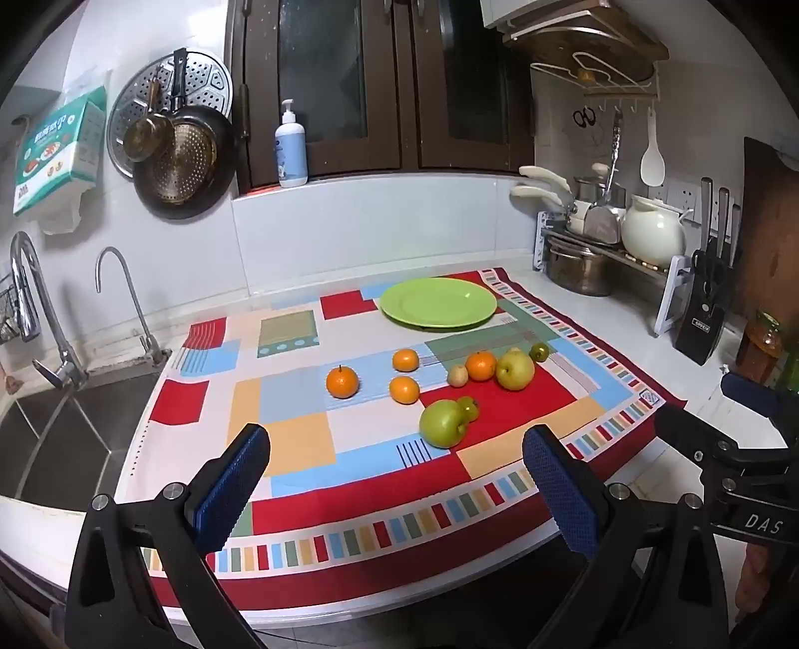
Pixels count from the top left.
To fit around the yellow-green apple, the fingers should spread 0.053 metres.
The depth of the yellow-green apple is 0.350 metres.
